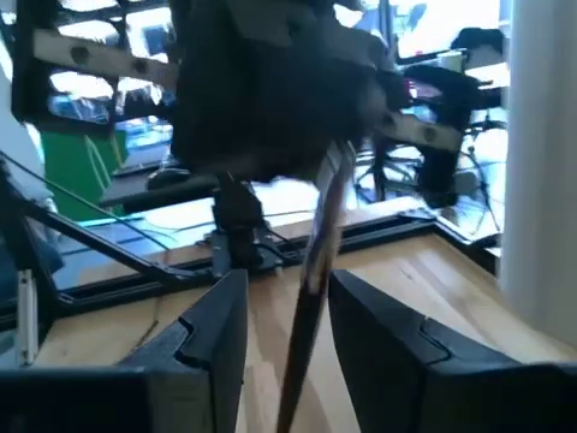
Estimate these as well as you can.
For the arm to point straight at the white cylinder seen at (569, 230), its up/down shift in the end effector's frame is 1.2in down.
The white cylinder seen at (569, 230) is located 8.2in from the end effector's fingertips.
